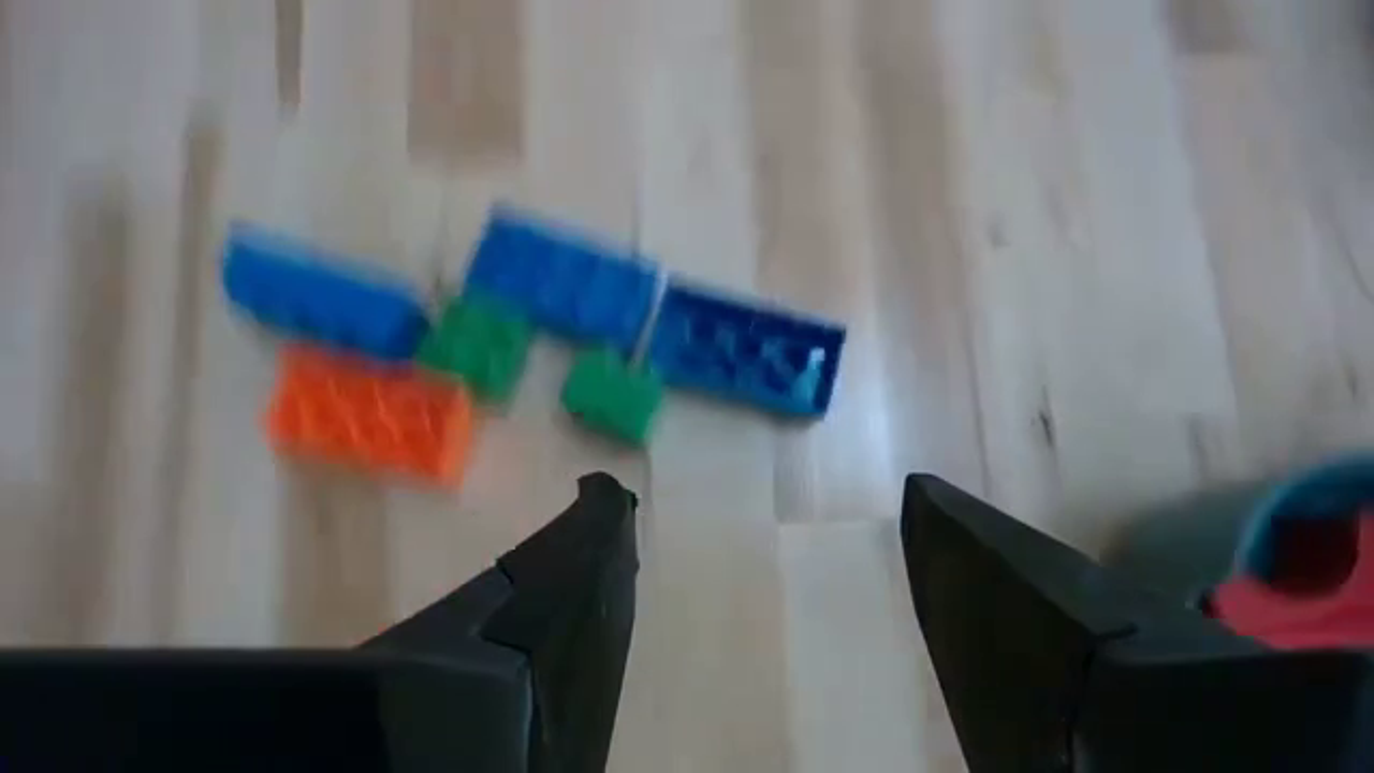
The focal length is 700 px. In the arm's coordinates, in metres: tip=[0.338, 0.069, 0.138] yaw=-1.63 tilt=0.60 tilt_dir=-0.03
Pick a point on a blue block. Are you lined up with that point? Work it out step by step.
Blue block: pixel (737, 351)
Where the gripper would land, going straight down: (735, 540)
Gap right in the picture ≈ 0.000 m
Gap up in the picture ≈ 0.063 m
Picture right, in the arm's axes = (cos(yaw), sin(yaw)) = (cos(-1.63), sin(-1.63)) = (-0.059, -0.998)
Picture up, in the arm's axes = (-sin(yaw), cos(yaw)) = (0.998, -0.059)
Move = gap right × picture right + gap up × picture up = 0.000 × (-0.059, -0.998) + 0.063 × (0.998, -0.059) = (0.063, -0.004) m
New position = tip + move = (0.338, 0.069) + (0.063, -0.004) = (0.401, 0.065) m
Length of the move = √(0.063² + (-0.004)²) = 0.063 m
Lined up (within 0.02 m)? 0.063 ≥ 0.02, so no
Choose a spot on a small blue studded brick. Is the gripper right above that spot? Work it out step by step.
Small blue studded brick: pixel (580, 286)
Where the gripper would land, going straight down: (735, 540)
Gap right in the picture ≈ -0.054 m
Gap up in the picture ≈ 0.086 m
Picture right, in the arm's axes = (cos(yaw), sin(yaw)) = (cos(-1.63), sin(-1.63)) = (-0.059, -0.998)
Picture up, in the arm's axes = (-sin(yaw), cos(yaw)) = (0.998, -0.059)
Move = gap right × picture right + gap up × picture up = -0.054 × (-0.059, -0.998) + 0.086 × (0.998, -0.059) = (0.089, 0.049) m
New position = tip + move = (0.338, 0.069) + (0.089, 0.049) = (0.427, 0.118) m
Length of the move = √(0.089² + 0.049²) = 0.102 m
Lined up (within 0.02 m)? 0.102 ≥ 0.02, so no
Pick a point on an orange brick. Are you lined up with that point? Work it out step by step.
Orange brick: pixel (370, 415)
Where the gripper would land, going straight down: (735, 540)
Gap right in the picture ≈ -0.123 m
Gap up in the picture ≈ 0.040 m
Picture right, in the arm's axes = (cos(yaw), sin(yaw)) = (cos(-1.63), sin(-1.63)) = (-0.059, -0.998)
Picture up, in the arm's axes = (-sin(yaw), cos(yaw)) = (0.998, -0.059)
Move = gap right × picture right + gap up × picture up = -0.123 × (-0.059, -0.998) + 0.040 × (0.998, -0.059) = (0.047, 0.120) m
New position = tip + move = (0.338, 0.069) + (0.047, 0.120) = (0.385, 0.189) m
Length of the move = √(0.047² + 0.120²) = 0.129 m
Lined up (within 0.02 m)? 0.129 ≥ 0.02, so no
